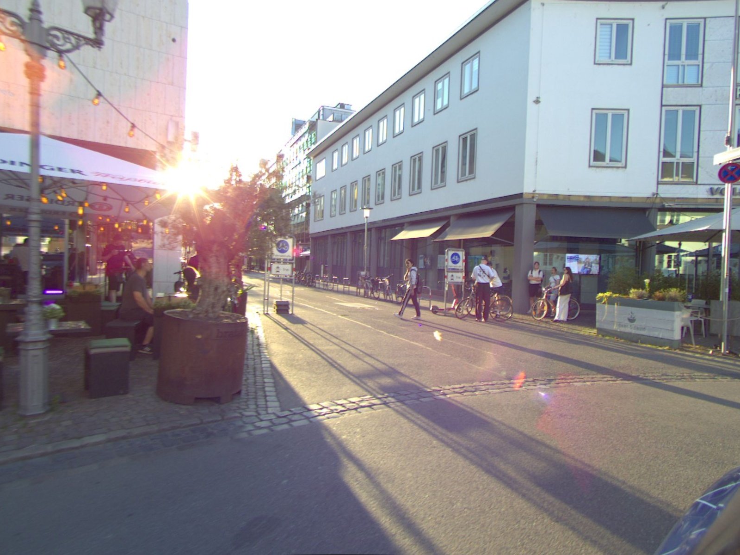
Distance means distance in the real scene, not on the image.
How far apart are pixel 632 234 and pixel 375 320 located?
960 centimetres

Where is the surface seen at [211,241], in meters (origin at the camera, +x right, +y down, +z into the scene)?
(-1.77, -0.38, 5.00)

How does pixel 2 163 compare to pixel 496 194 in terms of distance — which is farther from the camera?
pixel 496 194

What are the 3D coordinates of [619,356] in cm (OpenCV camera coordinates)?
(449, 138, 860)

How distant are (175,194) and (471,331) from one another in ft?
26.1

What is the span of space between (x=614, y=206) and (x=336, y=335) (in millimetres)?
12666

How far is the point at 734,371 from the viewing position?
777cm

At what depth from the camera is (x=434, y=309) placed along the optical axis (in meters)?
15.9

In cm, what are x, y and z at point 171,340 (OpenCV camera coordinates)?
(-213, 65, 482)

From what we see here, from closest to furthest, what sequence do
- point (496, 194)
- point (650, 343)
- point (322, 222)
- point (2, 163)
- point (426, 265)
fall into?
point (2, 163) < point (650, 343) < point (496, 194) < point (322, 222) < point (426, 265)

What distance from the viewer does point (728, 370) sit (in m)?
7.97

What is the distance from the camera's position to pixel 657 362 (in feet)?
26.8

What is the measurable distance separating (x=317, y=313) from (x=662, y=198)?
12.8m

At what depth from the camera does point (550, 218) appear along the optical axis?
1625cm

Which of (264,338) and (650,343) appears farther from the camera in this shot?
(650,343)

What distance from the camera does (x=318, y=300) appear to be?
18.9 meters

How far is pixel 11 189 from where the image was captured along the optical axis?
674cm

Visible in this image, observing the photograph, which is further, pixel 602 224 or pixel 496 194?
pixel 496 194

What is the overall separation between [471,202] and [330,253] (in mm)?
19473

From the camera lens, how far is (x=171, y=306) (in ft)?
17.5

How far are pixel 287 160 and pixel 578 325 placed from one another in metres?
10.8

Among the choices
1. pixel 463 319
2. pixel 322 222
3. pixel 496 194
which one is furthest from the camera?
pixel 322 222

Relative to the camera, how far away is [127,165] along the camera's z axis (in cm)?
544
